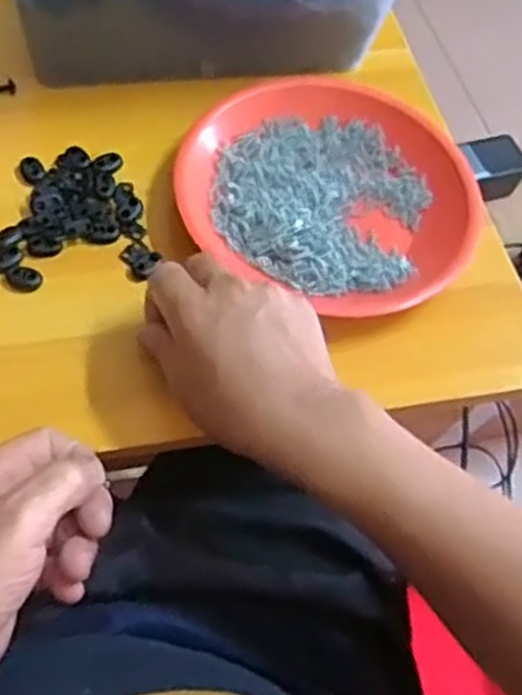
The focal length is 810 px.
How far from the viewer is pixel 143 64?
0.575 meters

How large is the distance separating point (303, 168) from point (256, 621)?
29.2 cm

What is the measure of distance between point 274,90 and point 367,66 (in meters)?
0.099

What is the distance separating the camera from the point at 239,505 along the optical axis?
0.523 m

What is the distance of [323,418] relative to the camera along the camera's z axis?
15.42 inches

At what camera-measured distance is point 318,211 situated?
0.530m

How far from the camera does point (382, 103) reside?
1.859 feet

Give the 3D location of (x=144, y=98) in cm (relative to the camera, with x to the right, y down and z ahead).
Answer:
(-8.5, -18.2, 58.2)

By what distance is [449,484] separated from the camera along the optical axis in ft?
1.236

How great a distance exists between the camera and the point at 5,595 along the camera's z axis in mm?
338

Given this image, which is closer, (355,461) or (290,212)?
(355,461)

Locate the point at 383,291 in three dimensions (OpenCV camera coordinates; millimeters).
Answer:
(74, -35, 509)

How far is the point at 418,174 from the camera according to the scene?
0.561 meters

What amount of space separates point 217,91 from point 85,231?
0.162 meters

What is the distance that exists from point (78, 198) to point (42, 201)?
0.078 feet

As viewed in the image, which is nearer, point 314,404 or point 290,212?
point 314,404

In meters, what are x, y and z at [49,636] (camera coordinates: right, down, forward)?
(-0.102, 0.139, 0.387)

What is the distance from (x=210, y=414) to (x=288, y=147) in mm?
229

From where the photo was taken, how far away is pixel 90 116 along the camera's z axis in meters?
0.567

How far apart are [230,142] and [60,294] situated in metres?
0.163
